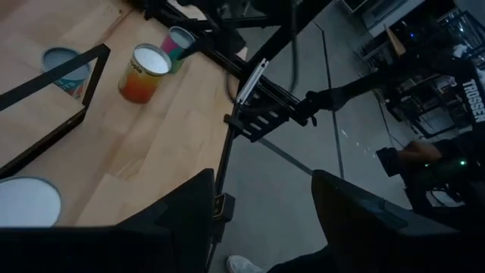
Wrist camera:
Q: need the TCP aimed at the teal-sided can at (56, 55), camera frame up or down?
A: up
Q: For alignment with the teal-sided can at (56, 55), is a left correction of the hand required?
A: yes
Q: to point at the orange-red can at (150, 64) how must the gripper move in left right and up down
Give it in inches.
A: left 7.1 in; up 1.3 in
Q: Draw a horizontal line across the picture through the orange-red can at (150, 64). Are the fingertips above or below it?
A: below
